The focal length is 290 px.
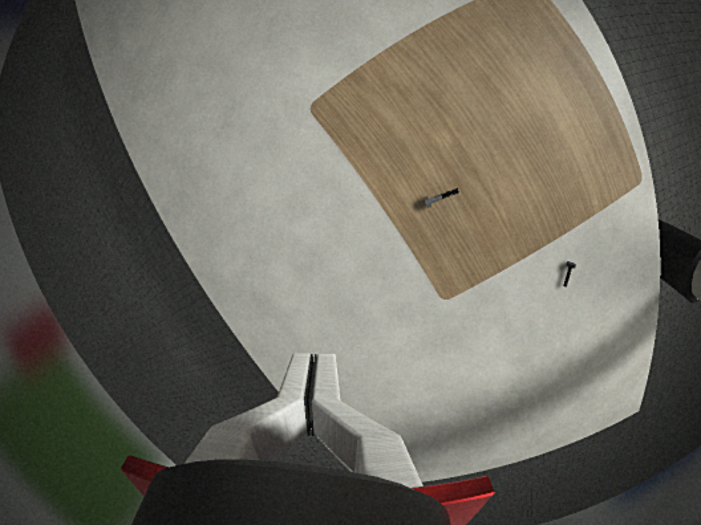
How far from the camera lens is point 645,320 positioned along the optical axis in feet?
0.846

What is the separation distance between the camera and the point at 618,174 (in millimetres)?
216

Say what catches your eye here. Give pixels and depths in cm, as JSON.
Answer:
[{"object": "bolt", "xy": [440, 196], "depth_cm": 26.6}]

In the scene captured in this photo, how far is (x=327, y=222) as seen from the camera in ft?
1.009

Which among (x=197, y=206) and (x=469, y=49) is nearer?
(x=469, y=49)

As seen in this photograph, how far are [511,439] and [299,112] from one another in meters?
0.568

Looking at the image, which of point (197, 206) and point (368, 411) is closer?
point (197, 206)

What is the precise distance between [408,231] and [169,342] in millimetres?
2193

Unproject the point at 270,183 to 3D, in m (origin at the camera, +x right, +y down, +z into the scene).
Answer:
(-0.087, -0.088, 0.303)

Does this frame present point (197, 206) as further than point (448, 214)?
Yes

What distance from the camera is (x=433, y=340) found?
335 millimetres

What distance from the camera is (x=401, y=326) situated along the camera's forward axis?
337 millimetres

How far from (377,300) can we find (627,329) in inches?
14.48

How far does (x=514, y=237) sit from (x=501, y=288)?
0.193 feet

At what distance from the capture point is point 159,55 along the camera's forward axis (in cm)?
25.8

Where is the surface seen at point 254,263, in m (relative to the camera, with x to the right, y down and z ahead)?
(-0.118, 0.000, 0.345)

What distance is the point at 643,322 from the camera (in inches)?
10.25

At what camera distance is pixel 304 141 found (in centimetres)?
27.9
